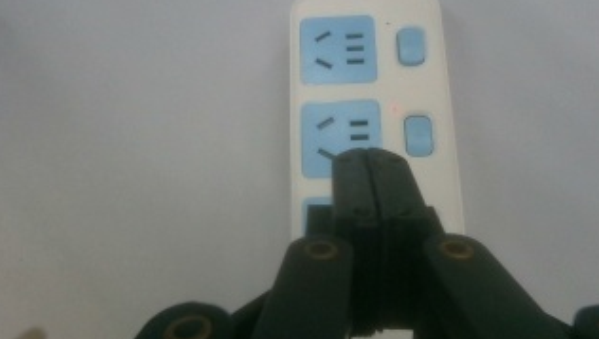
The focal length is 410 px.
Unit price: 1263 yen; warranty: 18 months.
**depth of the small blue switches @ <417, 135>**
17.4cm

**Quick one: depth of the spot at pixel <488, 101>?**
20.4cm

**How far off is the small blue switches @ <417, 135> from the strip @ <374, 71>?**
3.5cm

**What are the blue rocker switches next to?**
They are next to the blue socket panels.

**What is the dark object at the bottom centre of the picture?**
It is the black gripper, with its jaws closed together.

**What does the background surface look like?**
A plain, pale grey surface.

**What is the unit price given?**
1263 yen

